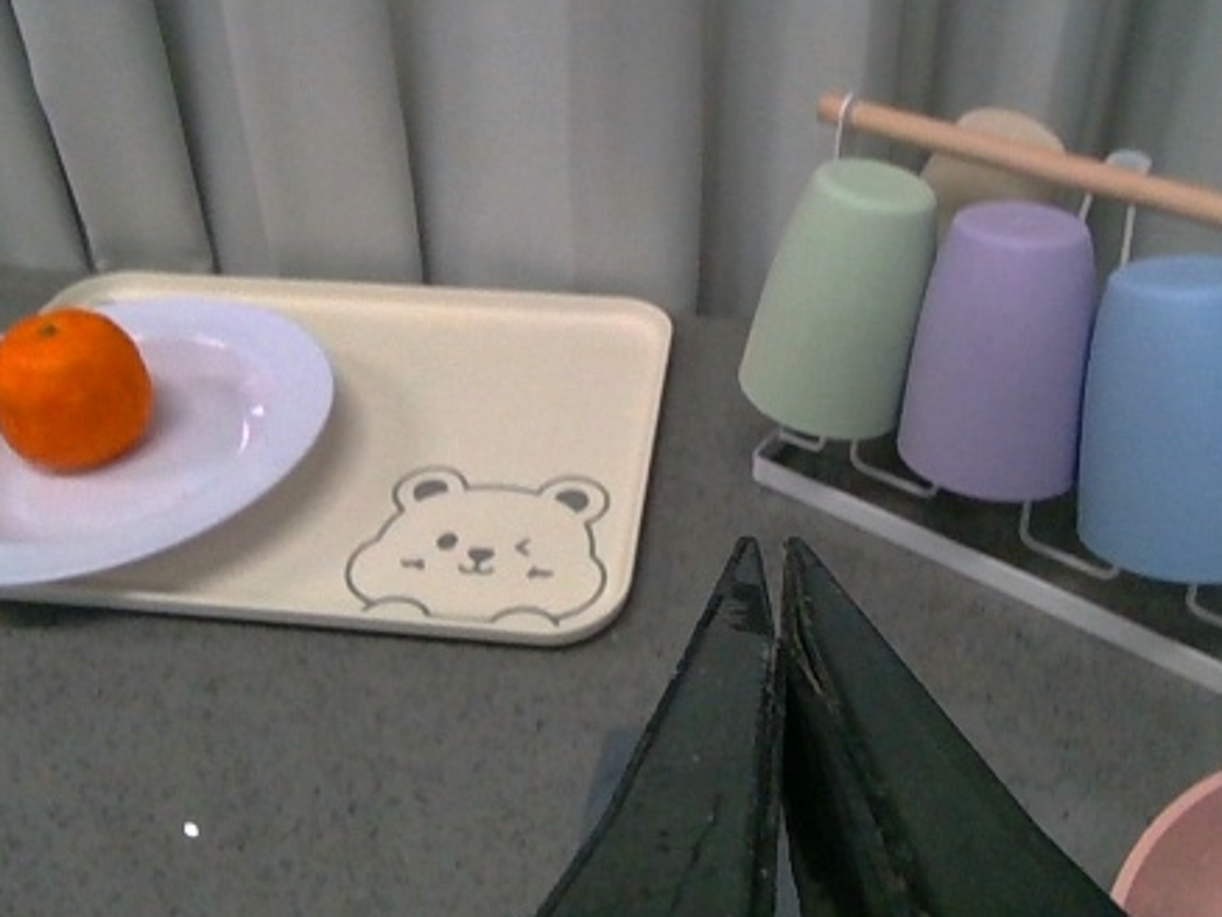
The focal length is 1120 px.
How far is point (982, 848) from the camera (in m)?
0.065
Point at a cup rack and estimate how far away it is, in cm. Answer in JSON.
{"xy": [1198, 636], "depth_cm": 44.9}
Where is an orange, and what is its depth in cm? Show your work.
Position in the image: (68, 384)
Endpoints: (44, 315), (94, 466)
Apparent size = sqrt((94 - 44)**2 + (466 - 315)**2) = 159 px
Actual size ~ 7.7 cm
Depth = focal length * actual size / apparent size = 1120 * 7.7 / 159 = 54.2 cm
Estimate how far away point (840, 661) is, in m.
0.082
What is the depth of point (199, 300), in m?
0.642
